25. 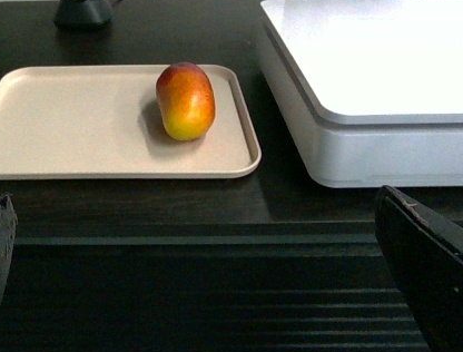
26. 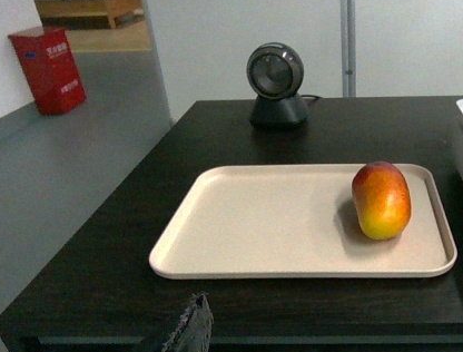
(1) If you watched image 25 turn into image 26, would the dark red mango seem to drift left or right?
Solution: right
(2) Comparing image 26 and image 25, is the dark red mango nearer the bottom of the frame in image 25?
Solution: no
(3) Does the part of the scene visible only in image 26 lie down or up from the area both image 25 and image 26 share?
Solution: up
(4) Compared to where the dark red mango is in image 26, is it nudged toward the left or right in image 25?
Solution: left
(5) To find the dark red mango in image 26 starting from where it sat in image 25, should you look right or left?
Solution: right
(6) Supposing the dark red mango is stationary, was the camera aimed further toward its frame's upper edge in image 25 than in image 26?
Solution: no
